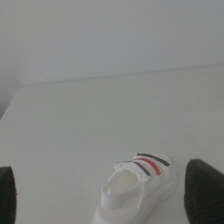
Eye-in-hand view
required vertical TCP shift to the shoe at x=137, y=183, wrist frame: Down 10.5 cm.
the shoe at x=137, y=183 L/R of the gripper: Right.
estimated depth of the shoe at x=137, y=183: 29.0 cm.
